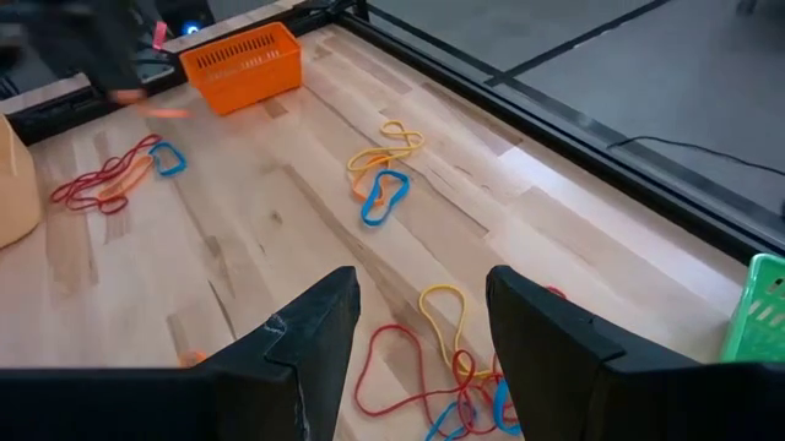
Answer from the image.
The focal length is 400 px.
Prompt: Gripper-frame vertical error to the basket at (756, 331)?
Response: down 113 millimeters

Prompt: how far ahead of the gripper tips is the basket at (756, 331) along its axis
Response: 133 millimeters

Prompt: left or right of the gripper, the basket at (756, 331)?
Response: right

